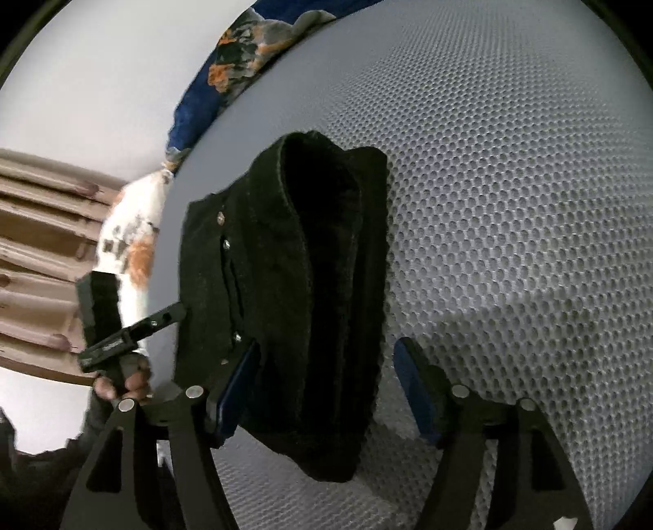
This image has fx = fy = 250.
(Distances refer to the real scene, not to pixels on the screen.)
Length of the straight line joining the spot at pixel 527,288 and the spot at pixel 345,361? 0.094 m.
how far is the spot at pixel 136,192 from the spot at pixel 274,75 in real life 0.695 m.
What's the camera depth reading for the spot at pixel 345,361? 0.119 m.
When you look at this photo, can you tell me which of the two, the spot at pixel 450,308 or the spot at pixel 527,288, is positioned farther away from the camera that took it? The spot at pixel 450,308.
In the actual world, the spot at pixel 293,435 is how far from the spot at pixel 450,308? 0.101 m.
The spot at pixel 136,192 or the spot at pixel 247,304: which one is farther away from the camera? The spot at pixel 136,192.
